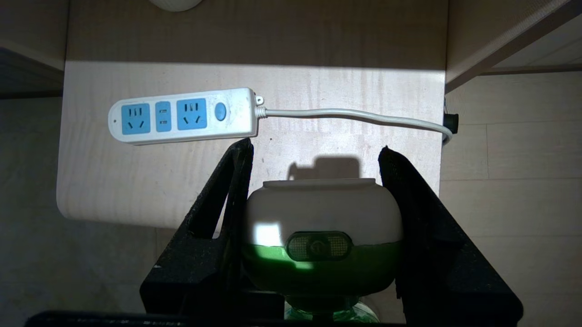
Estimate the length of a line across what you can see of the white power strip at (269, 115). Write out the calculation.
True span ~ 31.2 cm
Opposite edges: (108, 116), (383, 115)
Span in pixels = sqrt((383 - 108)**2 + (116 - 115)**2) = 275 px
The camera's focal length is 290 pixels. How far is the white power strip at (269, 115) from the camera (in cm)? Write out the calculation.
Depth = focal length * true span / span in pixels = 290 * 31.2 / 275 = 32.9 cm
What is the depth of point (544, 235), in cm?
106.0
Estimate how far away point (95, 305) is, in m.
1.279
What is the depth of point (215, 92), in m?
0.329
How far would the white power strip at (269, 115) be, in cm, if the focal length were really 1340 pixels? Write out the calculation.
Depth = focal length * true span / span in pixels = 1340 * 31.2 / 275 = 152.0 cm
